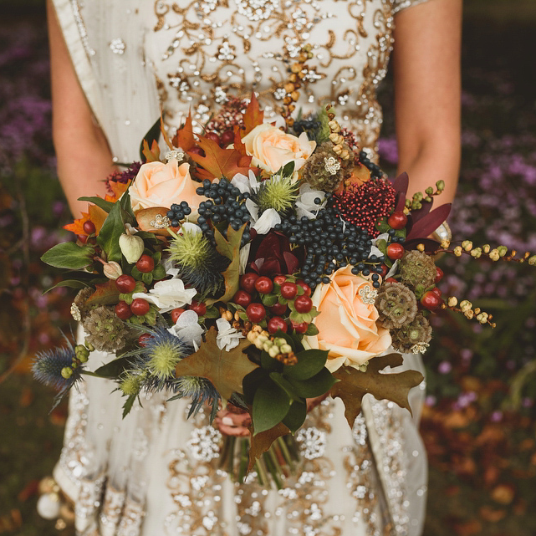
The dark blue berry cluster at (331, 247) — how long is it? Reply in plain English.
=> close to 0.088 metres
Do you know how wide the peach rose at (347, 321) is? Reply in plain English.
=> It's about 0.075 metres across.
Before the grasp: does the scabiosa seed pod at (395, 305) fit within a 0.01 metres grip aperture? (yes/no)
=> no
